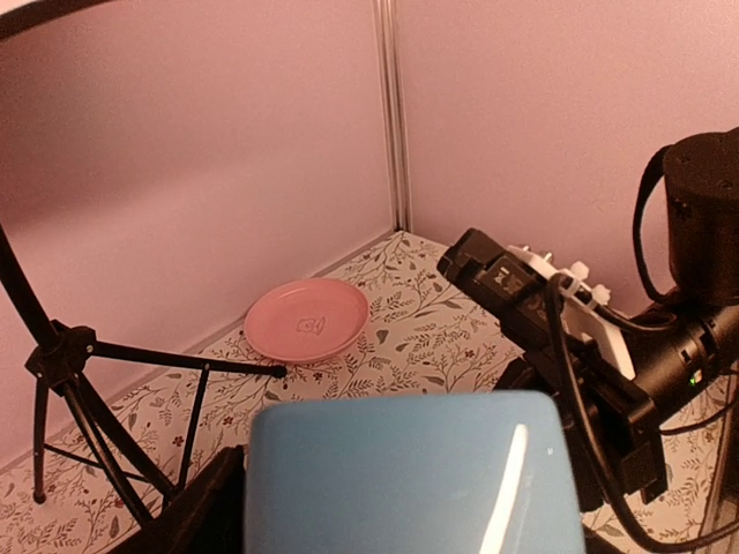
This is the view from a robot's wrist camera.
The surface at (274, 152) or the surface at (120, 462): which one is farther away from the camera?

the surface at (274, 152)

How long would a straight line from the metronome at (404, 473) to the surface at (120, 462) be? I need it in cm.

approx. 53.6cm

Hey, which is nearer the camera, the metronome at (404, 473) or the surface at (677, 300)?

the metronome at (404, 473)

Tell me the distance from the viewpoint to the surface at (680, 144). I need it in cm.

approx. 13.7cm

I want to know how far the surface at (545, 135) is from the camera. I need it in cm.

approx. 57.6cm

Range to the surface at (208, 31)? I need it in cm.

approx. 46.4cm

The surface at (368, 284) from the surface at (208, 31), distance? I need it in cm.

approx. 49.7cm

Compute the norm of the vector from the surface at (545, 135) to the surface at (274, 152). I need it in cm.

approx. 45.0cm

